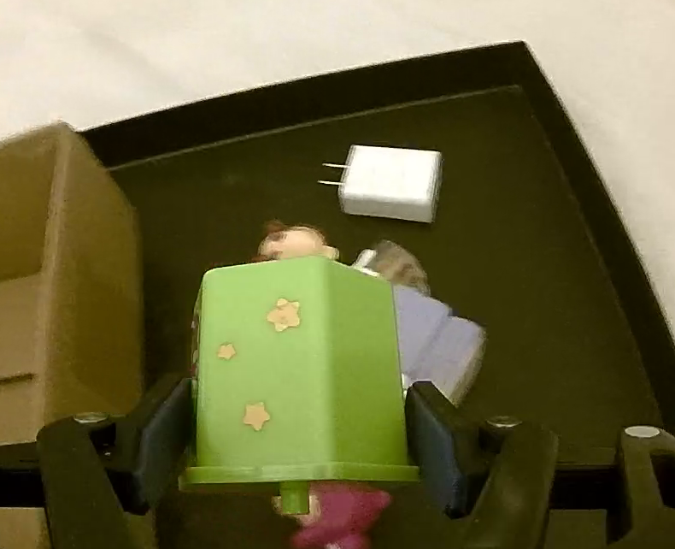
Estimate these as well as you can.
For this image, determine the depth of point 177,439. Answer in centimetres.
Approximately 11.2 cm
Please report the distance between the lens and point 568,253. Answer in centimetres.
Approximately 29.7 cm
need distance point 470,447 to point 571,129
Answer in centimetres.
Approximately 24.9 cm
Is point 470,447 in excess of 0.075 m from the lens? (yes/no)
Yes
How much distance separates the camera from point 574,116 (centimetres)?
Approximately 35.1 cm
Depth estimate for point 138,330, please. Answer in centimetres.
Approximately 26.1 cm
